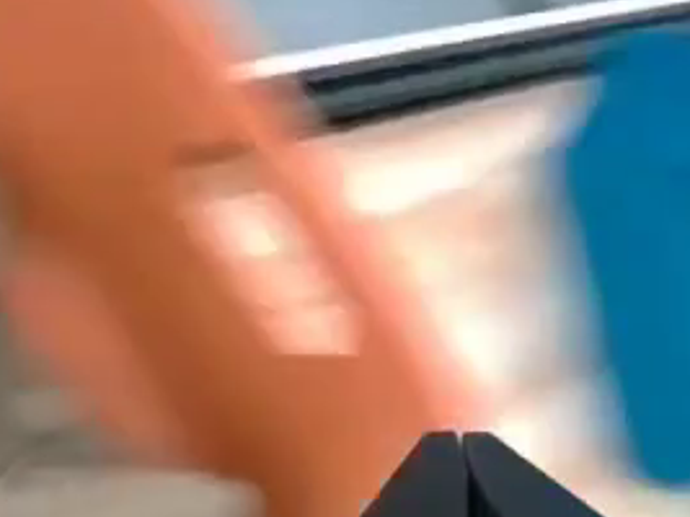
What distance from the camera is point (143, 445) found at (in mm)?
245

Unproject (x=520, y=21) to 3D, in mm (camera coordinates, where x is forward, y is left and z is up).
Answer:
(401, -83, 111)

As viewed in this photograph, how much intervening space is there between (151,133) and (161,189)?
1.5cm

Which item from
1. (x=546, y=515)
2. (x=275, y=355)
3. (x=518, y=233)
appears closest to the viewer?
(x=546, y=515)

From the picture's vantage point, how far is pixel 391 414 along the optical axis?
0.182 metres

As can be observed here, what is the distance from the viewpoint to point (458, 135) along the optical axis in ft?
1.231

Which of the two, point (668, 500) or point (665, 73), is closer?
point (668, 500)

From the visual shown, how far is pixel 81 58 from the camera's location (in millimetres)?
214

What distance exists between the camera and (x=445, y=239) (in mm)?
344

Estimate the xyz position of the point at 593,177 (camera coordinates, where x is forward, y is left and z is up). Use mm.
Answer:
(379, -113, 36)

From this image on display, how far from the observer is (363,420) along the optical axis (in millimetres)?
190

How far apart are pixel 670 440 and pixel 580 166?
0.129 m

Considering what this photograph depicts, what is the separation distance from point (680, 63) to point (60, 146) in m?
0.275

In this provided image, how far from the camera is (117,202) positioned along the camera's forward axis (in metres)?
0.233

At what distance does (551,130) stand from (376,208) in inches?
4.44

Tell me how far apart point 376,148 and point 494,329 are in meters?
0.090

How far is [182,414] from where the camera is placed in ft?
0.808

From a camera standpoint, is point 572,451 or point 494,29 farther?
point 494,29

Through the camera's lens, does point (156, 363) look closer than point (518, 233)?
Yes

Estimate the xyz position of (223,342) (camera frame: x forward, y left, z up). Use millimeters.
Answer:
(227, 33, -23)

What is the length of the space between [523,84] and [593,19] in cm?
5.4

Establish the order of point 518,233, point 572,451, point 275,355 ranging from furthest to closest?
point 518,233 → point 572,451 → point 275,355

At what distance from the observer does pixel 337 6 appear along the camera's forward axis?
5.064 ft
